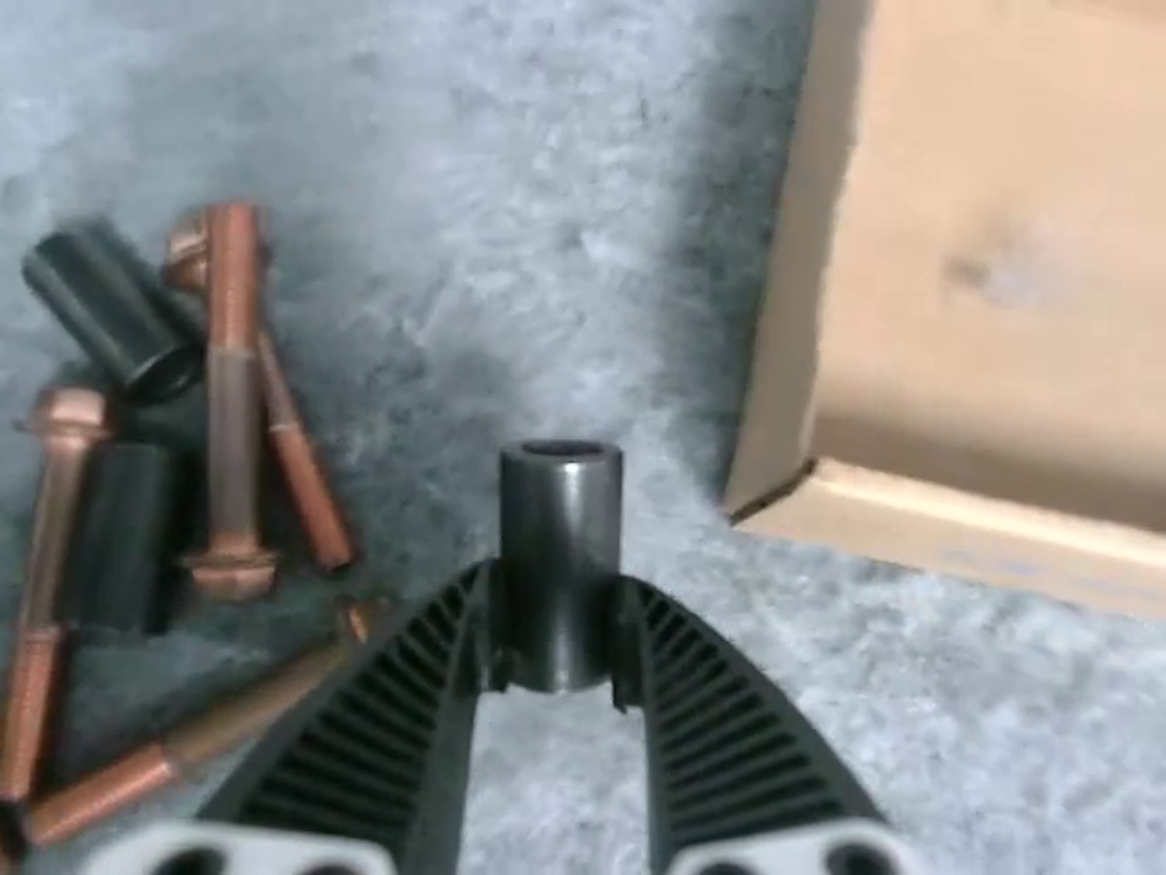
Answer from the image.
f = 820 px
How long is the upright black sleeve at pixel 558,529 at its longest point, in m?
0.039 meters end to end.
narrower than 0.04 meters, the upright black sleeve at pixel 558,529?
yes
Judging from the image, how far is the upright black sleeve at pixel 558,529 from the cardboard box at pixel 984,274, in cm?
Looks like 12.0 centimeters.
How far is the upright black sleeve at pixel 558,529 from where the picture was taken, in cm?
Roughly 12.2 centimeters from the viewpoint.
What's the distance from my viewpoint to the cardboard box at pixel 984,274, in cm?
Around 18.3 centimeters.
